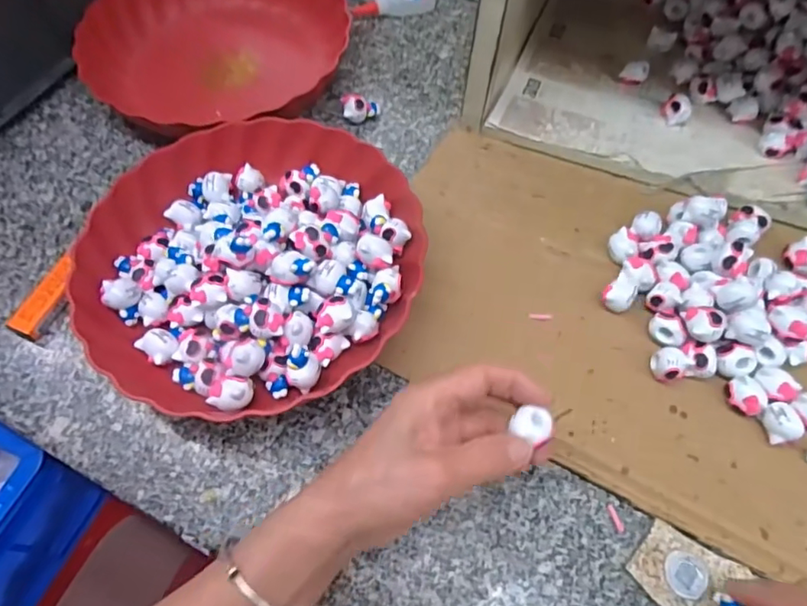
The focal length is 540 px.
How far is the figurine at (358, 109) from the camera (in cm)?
50.2
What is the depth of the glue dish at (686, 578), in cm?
32.4
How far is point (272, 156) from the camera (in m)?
0.374
